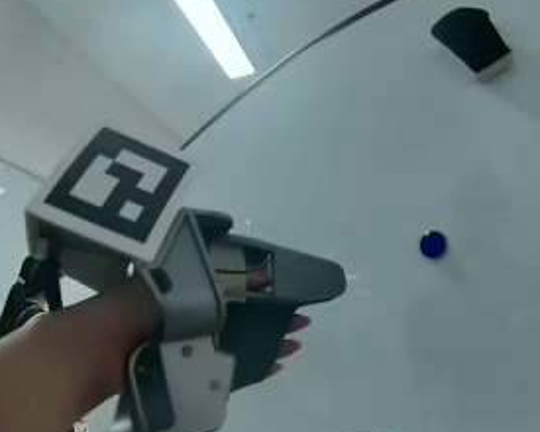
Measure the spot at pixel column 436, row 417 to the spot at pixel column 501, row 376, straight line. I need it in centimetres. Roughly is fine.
8 cm
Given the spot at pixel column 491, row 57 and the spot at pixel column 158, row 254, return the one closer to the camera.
the spot at pixel column 158, row 254
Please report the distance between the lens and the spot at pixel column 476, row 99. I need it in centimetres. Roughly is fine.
30 cm
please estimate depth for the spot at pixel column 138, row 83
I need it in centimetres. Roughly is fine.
273 cm
